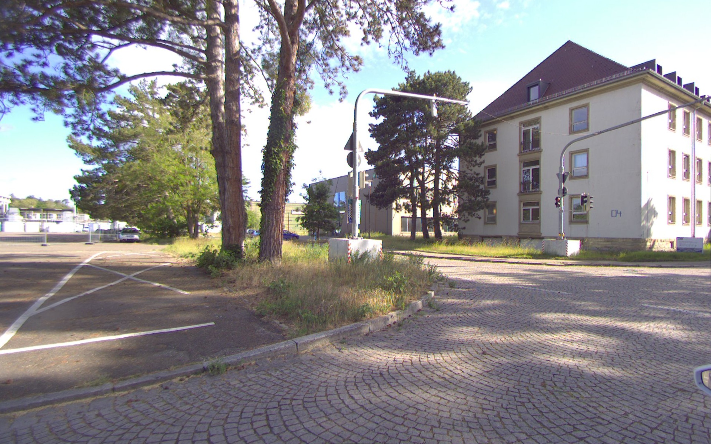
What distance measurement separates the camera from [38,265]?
1068 centimetres

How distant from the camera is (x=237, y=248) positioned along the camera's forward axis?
11.2 meters

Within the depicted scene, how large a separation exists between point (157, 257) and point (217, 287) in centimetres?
761

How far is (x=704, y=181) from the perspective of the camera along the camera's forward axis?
108 ft

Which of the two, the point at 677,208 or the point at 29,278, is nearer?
the point at 29,278

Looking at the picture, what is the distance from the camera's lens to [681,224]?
3000cm

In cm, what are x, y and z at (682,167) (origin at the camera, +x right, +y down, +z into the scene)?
(2705, -462, 3040)

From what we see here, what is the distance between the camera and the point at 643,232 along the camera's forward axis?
26112 millimetres

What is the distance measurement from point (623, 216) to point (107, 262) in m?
31.0

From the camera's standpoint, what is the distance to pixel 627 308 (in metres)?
6.89

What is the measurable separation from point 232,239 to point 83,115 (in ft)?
22.4

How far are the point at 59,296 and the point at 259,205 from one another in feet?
16.9

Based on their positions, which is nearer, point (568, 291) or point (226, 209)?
point (568, 291)

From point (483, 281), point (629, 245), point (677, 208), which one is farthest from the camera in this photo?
point (677, 208)

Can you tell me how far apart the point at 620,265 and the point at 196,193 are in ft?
114

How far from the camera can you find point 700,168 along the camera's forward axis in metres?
32.4

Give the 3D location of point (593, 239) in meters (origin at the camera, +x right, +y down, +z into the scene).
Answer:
(18.05, 1.09, 28.01)

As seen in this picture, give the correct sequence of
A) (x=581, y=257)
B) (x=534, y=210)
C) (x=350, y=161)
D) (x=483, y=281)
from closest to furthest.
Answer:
(x=483, y=281), (x=350, y=161), (x=581, y=257), (x=534, y=210)

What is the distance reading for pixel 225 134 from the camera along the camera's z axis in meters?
10.7

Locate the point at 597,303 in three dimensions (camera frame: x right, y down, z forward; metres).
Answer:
(4.81, 1.53, 7.32)

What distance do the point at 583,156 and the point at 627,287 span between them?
23.1 meters

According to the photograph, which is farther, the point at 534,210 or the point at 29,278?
the point at 534,210

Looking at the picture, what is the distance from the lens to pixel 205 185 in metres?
39.1
